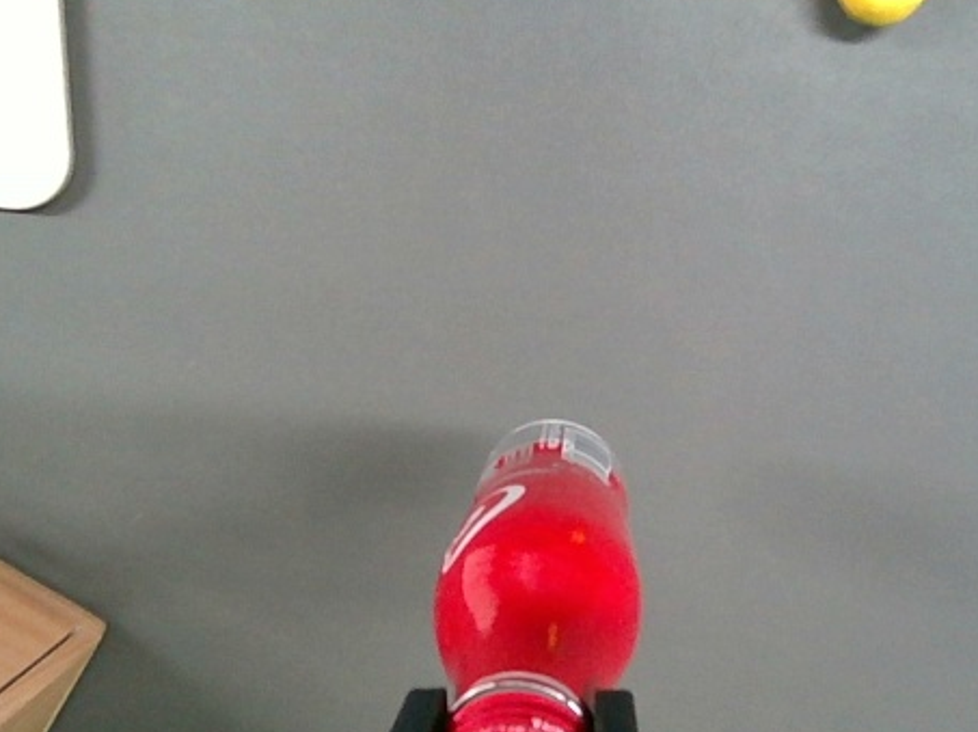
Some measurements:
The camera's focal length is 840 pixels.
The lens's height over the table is 49.7cm.
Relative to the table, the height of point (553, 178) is 0.0cm.
